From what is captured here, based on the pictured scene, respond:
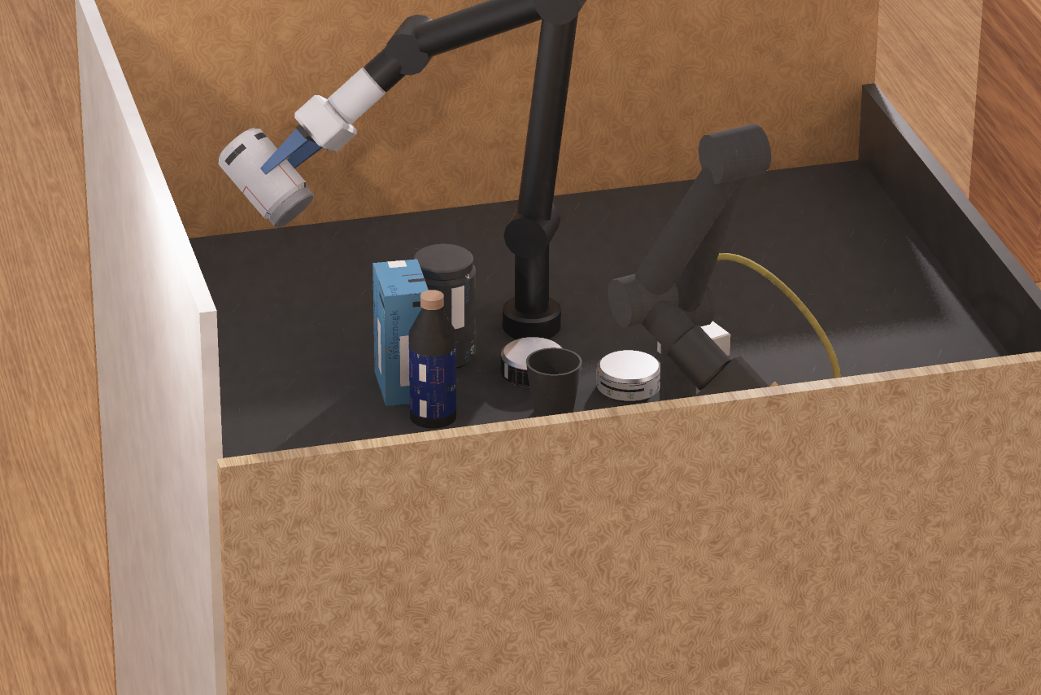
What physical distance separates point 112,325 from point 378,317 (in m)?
0.447

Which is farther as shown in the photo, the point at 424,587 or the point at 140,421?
the point at 140,421

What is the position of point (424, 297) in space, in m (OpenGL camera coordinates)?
(-0.122, 0.064, -4.715)

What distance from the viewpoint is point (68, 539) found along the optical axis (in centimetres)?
617.8

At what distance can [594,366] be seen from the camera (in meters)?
4.923

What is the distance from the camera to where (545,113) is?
482.1 centimetres

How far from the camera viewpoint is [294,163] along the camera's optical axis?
16.544 ft

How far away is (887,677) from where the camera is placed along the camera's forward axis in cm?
461.7

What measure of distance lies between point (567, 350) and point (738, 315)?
0.343m

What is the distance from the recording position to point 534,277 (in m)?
4.947

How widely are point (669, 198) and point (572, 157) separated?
152 millimetres

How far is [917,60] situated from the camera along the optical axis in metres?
7.829

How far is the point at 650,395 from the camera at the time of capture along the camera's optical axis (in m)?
4.842

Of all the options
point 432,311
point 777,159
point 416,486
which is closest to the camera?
point 416,486

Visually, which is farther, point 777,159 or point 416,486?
point 777,159

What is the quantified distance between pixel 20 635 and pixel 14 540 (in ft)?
0.940

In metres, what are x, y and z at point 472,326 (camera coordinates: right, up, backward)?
(-0.064, 0.027, -4.900)
